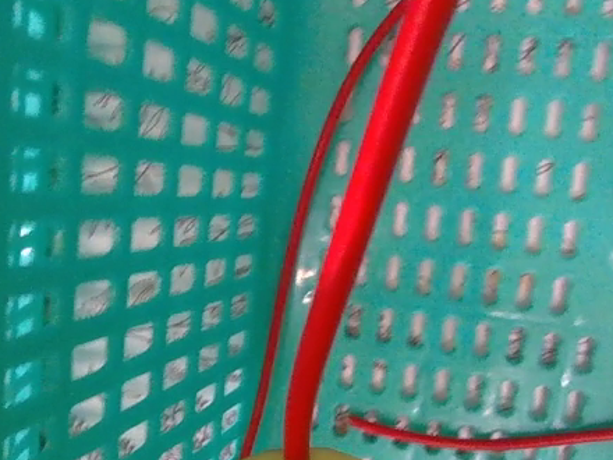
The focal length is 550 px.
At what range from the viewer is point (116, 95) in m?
0.09

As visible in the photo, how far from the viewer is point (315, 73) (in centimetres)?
15.0

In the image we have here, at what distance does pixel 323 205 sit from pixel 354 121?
2.4 centimetres

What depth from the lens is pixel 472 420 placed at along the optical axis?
0.504ft

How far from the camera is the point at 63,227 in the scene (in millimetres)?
82

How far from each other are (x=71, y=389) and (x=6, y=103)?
0.05 m

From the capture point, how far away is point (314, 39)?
149mm

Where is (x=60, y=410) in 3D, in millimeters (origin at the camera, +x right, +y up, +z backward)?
(-40, -29, -85)

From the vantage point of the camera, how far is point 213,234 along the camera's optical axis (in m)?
0.13

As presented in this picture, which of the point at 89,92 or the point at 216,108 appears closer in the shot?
the point at 89,92

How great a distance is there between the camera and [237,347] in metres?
0.14

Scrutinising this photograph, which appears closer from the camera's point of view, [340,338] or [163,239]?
[163,239]

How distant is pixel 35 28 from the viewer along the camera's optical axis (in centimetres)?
7.3

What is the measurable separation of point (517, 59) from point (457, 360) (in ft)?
0.27

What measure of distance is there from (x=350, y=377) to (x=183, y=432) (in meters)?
0.06

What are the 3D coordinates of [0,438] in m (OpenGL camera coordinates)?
(-0.044, -0.030, -0.074)

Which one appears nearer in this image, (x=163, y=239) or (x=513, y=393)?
(x=163, y=239)

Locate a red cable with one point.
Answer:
(333, 283)
